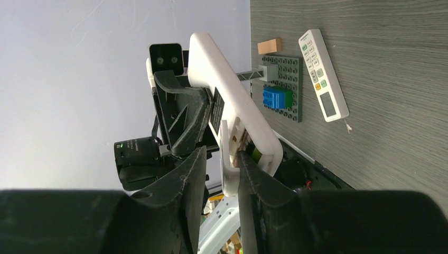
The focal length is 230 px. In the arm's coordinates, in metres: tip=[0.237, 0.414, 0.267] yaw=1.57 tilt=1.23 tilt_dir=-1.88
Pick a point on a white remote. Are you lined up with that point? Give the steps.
White remote: at (316, 56)
Spot straight below the gripper: (225, 152)
Offset right in the image ≈ -0.179 m (measured parallel to the ground, though from here the point appears right of the landing spot)
Offset up in the image ≈ -0.009 m (measured parallel to the ground, though from here the point appears above the landing spot)
Image right, in the arm's axes = (cos(yaw), sin(yaw)) = (cos(1.57), sin(1.57)) = (0.001, 1.000)
Image up, in the arm's axes = (-sin(yaw), cos(yaw)) = (-1.000, 0.001)
Move = offset right × image right + offset up × image up = -0.179 × (0.001, 1.000) + (-0.009) × (-1.000, 0.001) = (0.009, -0.179) m
New position = tip + move = (0.237, 0.414) + (0.009, -0.179) = (0.246, 0.235) m
Length of the move = √(0.009² + (-0.179)²) = 0.179 m
Lined up (within 0.02 m)? 0.179 ≥ 0.02, so no
